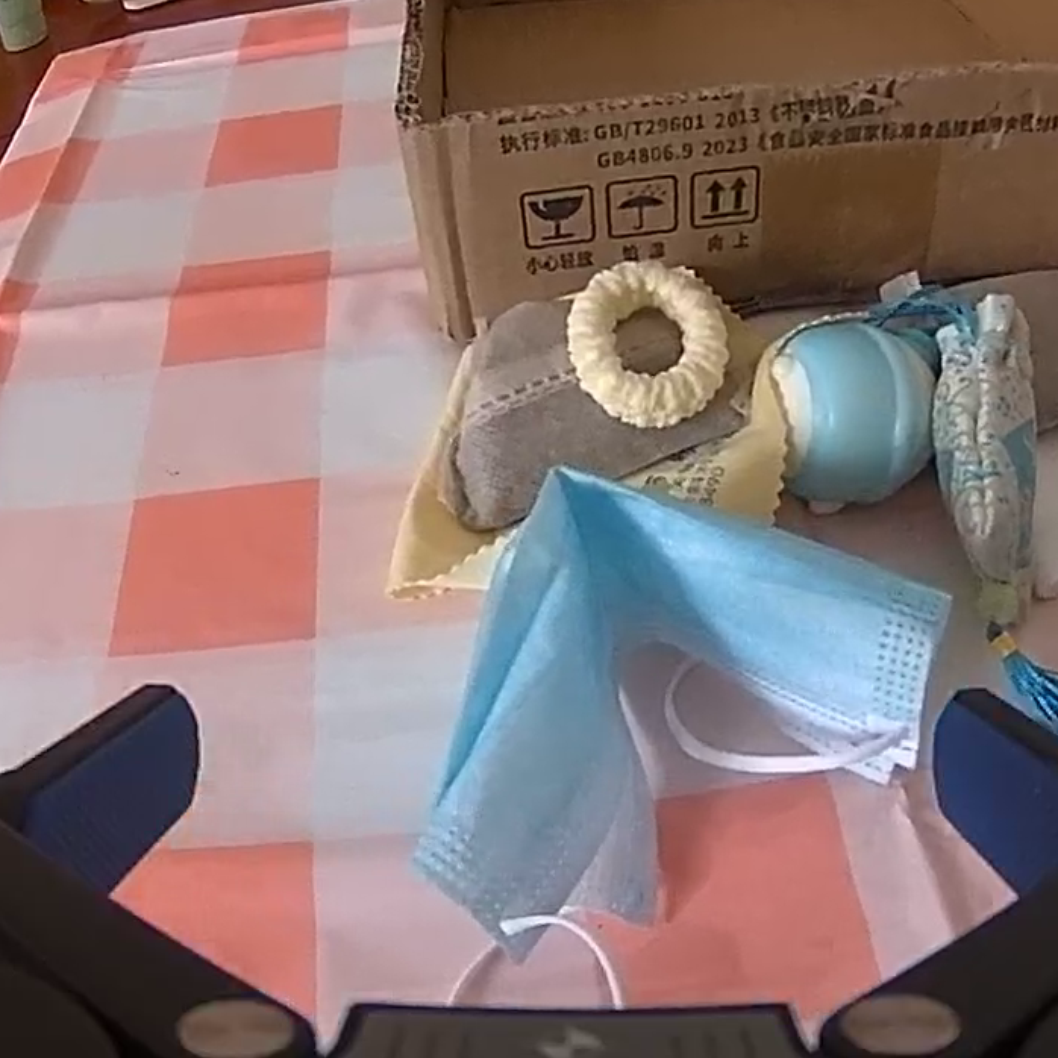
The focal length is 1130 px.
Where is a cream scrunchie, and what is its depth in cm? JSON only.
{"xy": [676, 393], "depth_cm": 28.4}
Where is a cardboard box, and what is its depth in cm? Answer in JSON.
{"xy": [676, 126], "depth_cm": 30.3}
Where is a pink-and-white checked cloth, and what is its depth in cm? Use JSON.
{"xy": [172, 387], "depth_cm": 34.4}
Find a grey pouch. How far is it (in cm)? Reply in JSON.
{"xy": [534, 420], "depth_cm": 29.4}
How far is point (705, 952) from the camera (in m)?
0.208
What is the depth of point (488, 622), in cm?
21.2
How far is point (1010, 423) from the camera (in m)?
0.250
